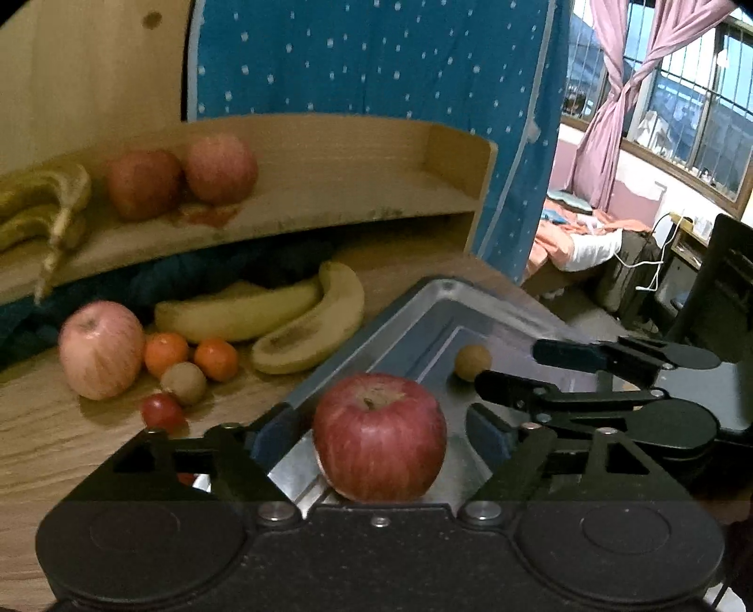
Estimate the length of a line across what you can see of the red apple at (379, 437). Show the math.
Actual span: about 6.1 cm
Endpoints: (313, 438), (447, 436)
Apparent span = sqrt((447 - 313)^2 + (438 - 436)^2) = 134 px
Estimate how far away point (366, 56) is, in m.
0.307
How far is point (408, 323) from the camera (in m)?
0.282
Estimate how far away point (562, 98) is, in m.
0.381
